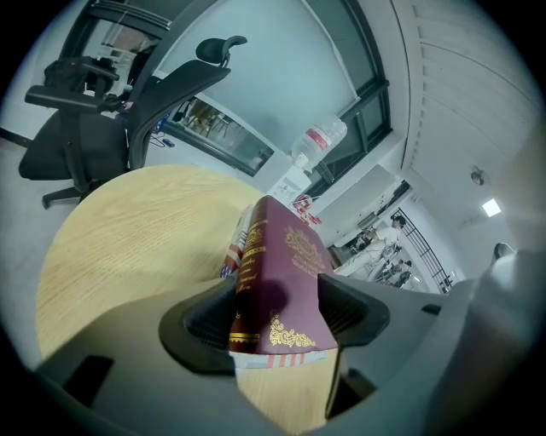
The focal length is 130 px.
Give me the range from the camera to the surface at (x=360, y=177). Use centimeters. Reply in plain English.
Relative to the camera, the surface at (x=360, y=177) sits at a depth of 182.0 cm.
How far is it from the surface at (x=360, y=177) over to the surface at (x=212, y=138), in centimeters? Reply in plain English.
The distance of the surface at (x=360, y=177) from the surface at (x=212, y=138) is about 213.5 cm.
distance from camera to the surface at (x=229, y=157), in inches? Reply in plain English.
From the lens, the surface at (x=229, y=157) is about 48.1 in away.
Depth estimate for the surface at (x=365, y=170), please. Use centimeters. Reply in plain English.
In this image, the depth of the surface at (x=365, y=170) is roughly 178.0 cm.
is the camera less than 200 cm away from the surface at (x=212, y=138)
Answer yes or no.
yes
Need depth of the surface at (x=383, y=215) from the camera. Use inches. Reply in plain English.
Along the camera's viewing axis, the surface at (x=383, y=215) is 244.8 in out.
